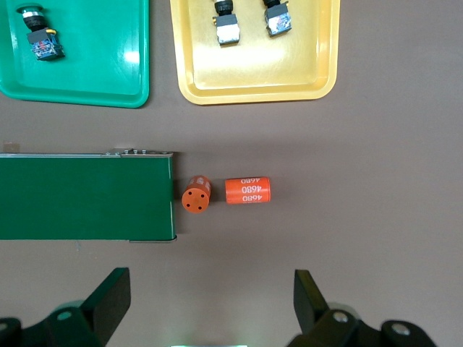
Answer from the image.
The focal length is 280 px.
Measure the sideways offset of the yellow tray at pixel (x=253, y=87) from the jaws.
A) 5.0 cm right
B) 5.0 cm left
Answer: A)
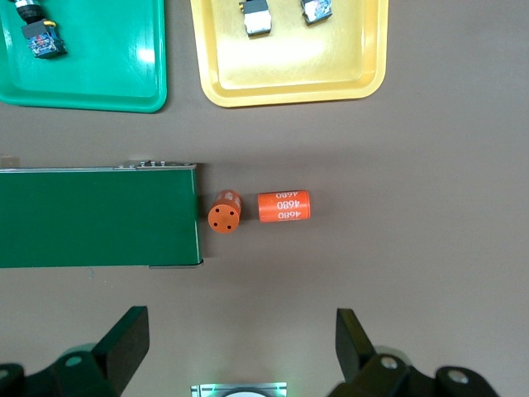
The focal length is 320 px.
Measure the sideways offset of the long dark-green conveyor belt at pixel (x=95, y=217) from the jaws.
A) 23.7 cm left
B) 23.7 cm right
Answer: A)
